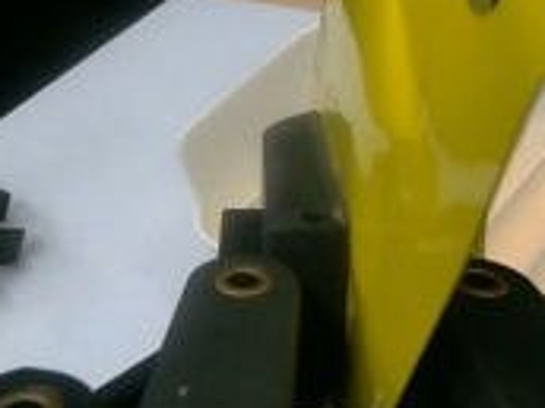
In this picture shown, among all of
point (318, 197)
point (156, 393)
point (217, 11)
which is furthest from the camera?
point (217, 11)

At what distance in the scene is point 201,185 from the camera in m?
0.342

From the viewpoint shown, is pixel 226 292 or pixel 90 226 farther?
pixel 90 226

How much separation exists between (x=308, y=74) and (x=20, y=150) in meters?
0.270

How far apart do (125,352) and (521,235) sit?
20.5 cm

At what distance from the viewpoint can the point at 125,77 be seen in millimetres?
577

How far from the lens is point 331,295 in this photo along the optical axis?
8.3 cm

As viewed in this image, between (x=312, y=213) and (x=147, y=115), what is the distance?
456mm

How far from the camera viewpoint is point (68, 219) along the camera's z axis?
1.497ft

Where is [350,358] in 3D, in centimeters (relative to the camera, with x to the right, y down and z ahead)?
(0.9, 1.8, 8.3)

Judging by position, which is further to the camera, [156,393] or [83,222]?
[83,222]

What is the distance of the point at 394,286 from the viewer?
0.228ft

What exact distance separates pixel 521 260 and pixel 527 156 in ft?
0.177

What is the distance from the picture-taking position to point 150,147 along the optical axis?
49.3 centimetres

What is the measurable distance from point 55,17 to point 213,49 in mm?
597

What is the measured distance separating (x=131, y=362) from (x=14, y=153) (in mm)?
250

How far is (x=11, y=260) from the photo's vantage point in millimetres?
418

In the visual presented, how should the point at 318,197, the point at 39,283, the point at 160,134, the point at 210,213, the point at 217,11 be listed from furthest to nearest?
1. the point at 217,11
2. the point at 160,134
3. the point at 39,283
4. the point at 210,213
5. the point at 318,197

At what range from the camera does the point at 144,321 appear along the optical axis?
0.376m

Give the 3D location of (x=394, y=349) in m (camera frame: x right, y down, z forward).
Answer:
(0.012, 0.014, 0.069)

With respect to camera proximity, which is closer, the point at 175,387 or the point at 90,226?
the point at 175,387

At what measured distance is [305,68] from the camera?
1.239 ft

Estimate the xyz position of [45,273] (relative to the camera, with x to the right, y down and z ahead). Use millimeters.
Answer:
(-140, 42, 424)
